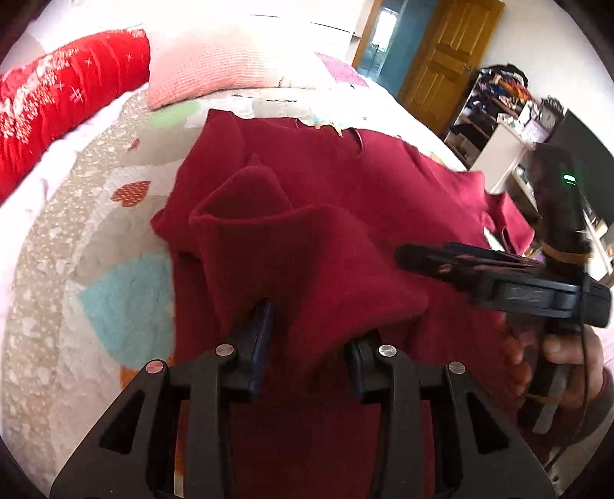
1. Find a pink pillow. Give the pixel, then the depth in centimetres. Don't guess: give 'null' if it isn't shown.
column 214, row 73, 30.4 cm
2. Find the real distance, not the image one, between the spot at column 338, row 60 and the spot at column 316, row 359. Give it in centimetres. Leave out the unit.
101.7
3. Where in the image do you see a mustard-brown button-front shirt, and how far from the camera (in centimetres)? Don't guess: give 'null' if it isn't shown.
null
